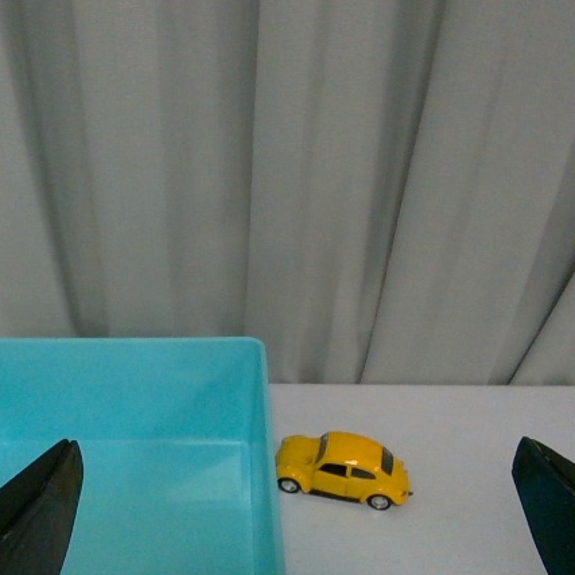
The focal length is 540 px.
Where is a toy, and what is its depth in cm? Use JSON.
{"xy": [344, 465], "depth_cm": 40.1}
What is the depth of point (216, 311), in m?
0.51
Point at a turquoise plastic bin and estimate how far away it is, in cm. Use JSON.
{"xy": [174, 562], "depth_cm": 37.0}
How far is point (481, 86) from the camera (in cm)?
37.3
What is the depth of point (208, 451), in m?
0.46
